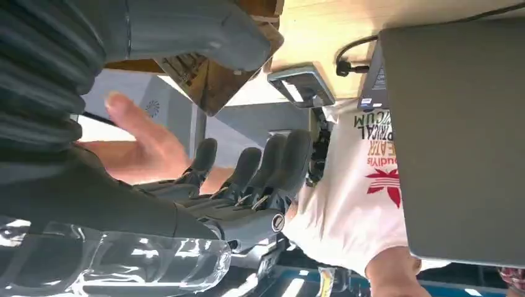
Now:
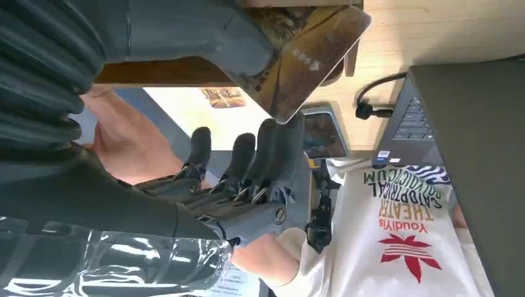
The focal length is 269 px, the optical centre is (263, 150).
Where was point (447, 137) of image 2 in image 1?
[398, 106]
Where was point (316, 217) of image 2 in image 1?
[316, 153]
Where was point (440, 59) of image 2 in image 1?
[407, 22]
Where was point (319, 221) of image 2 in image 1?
[317, 154]
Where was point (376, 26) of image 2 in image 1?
out of view
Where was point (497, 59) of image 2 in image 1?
[459, 19]
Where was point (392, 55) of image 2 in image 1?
[363, 21]
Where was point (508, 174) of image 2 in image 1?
[437, 137]
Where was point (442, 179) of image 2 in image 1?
hidden
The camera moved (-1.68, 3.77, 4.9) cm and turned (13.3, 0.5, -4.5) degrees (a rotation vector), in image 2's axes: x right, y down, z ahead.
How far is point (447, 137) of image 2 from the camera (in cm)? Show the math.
In image 1: (398, 106)
Lens distortion: small
With the camera's turn undone = (398, 106) rotated by (-13.3, -0.5, 4.5) degrees = (395, 179)
Disparity in x = 395 − 447 = -52 px
Pixels from centre = 395 − 263 = 132 px
Depth = (focal length × move right − pixels from centre × move ahead) / disparity = (269 × (-1.68) − 132 × 4.9) / (-52) = (-451.92 − 646.8) / (-52) = -1098.72 / (-52) = 21.1 cm
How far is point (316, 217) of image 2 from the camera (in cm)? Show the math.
In image 1: (316, 153)
Lens distortion: small
With the camera's turn undone = (316, 153) rotated by (-13.3, -0.5, 4.5) degrees = (312, 221)
Disparity in x = 312 − 316 = -4 px, too small to triangulate
Depth by eye ≈ 189.1 cm
